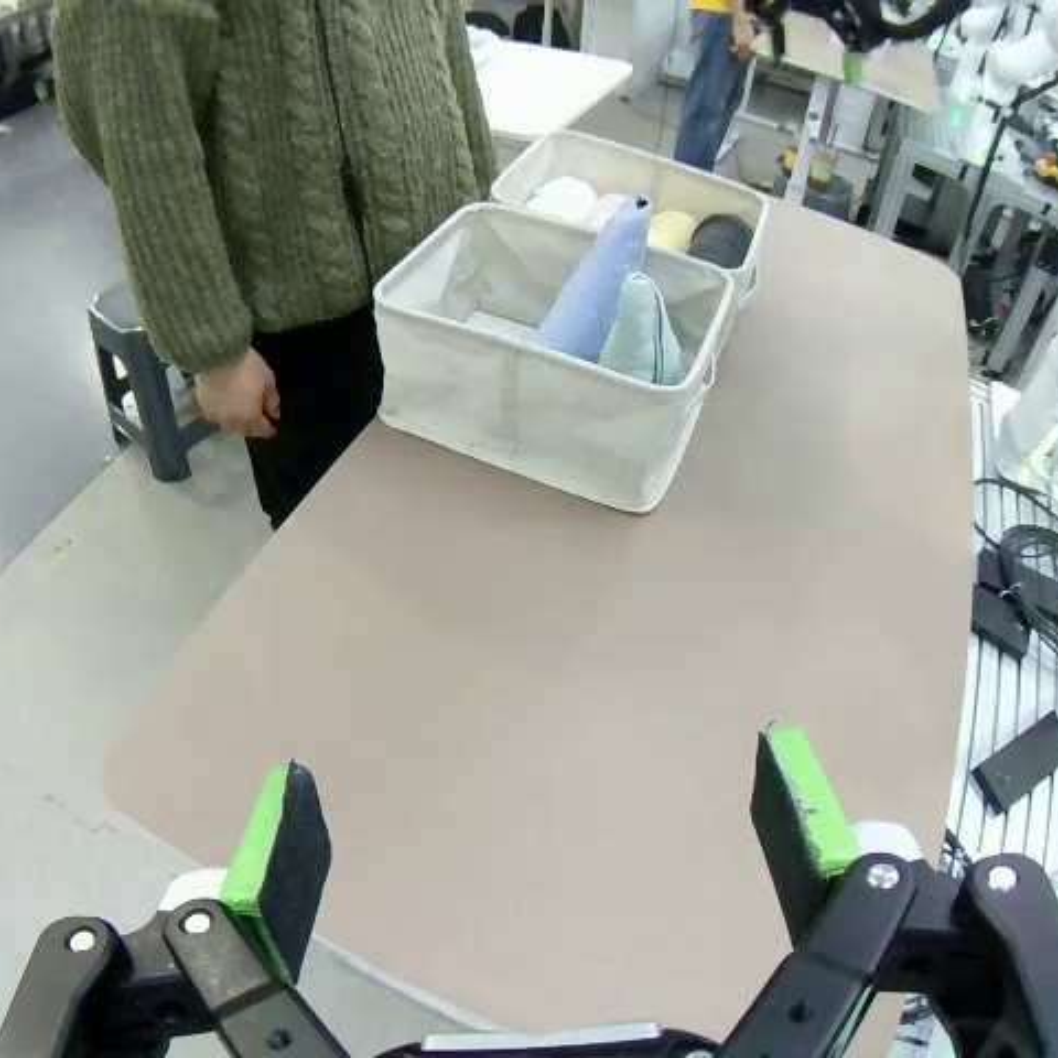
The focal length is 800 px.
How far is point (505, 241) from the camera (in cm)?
79.3
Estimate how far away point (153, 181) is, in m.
0.63
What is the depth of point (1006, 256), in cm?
224.1
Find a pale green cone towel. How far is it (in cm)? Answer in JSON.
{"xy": [644, 336], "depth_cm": 58.6}
